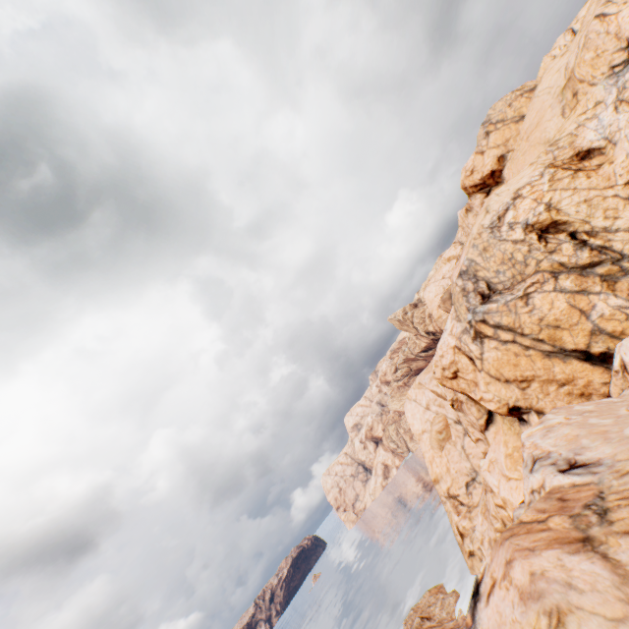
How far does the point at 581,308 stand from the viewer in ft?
68.2

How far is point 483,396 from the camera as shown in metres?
28.7

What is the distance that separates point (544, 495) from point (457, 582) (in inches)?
1815

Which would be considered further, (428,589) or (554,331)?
(428,589)

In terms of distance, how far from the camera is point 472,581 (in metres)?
39.7

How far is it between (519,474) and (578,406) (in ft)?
58.1

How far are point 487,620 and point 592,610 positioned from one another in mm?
2912

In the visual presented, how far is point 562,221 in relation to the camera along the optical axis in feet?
72.2

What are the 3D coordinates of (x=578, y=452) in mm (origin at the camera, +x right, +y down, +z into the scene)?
(9184, 4806, 10945)

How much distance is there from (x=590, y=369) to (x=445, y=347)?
11.5 metres

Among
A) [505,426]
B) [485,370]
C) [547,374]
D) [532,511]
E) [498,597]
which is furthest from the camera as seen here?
[505,426]

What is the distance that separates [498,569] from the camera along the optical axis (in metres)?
8.65

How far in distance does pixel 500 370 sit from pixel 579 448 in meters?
16.4

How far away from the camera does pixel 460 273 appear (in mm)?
28125

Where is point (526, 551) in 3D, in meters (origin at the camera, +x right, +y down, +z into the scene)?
(5.42, 6.07, 8.05)

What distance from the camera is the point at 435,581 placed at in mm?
47719

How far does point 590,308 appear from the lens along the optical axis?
20.4m

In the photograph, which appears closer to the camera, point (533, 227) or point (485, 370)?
point (533, 227)

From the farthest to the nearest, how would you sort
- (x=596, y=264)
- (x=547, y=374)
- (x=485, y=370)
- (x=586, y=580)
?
(x=485, y=370) → (x=547, y=374) → (x=596, y=264) → (x=586, y=580)

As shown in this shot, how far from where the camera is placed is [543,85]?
3039 centimetres

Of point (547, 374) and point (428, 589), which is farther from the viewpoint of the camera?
point (428, 589)

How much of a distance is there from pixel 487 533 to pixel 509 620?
30307 millimetres

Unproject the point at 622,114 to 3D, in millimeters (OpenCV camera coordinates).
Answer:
(21339, -13852, 21781)
